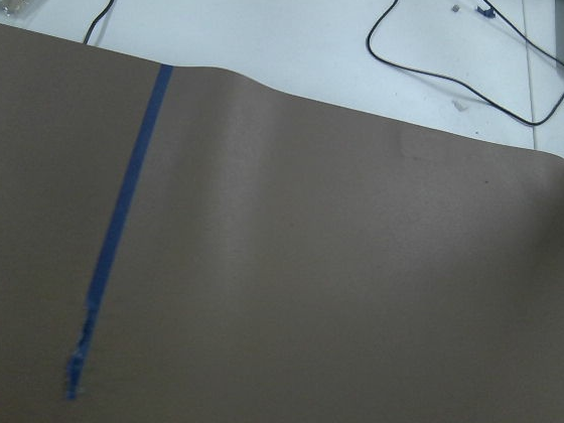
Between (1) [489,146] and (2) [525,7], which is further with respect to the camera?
(2) [525,7]

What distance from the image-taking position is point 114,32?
515 millimetres

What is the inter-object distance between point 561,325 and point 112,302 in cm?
32.8

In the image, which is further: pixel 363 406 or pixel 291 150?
pixel 291 150

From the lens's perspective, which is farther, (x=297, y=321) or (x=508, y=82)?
(x=508, y=82)

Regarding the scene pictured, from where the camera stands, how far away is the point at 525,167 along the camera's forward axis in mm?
403

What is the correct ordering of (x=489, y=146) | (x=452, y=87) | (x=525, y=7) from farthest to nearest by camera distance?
1. (x=525, y=7)
2. (x=452, y=87)
3. (x=489, y=146)

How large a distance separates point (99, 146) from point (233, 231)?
0.12 m

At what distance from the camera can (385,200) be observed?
369mm

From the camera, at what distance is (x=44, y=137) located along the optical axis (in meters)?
0.34

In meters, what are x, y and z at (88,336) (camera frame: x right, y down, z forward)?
(-0.121, 0.078, 0.296)

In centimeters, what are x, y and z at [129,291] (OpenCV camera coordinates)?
(-10.0, 5.3, 31.1)

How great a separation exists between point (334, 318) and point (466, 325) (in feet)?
0.33

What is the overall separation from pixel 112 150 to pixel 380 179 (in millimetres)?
207

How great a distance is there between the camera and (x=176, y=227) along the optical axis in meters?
0.33

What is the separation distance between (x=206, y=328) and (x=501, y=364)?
0.690ft

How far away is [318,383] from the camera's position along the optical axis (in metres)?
0.31

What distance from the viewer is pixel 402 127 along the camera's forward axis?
399 millimetres

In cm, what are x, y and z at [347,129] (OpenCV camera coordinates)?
(5.5, -6.8, 38.9)

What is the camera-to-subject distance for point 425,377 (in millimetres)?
321

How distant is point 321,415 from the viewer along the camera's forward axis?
30.1 centimetres

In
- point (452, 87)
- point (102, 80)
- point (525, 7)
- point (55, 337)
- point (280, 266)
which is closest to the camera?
point (55, 337)
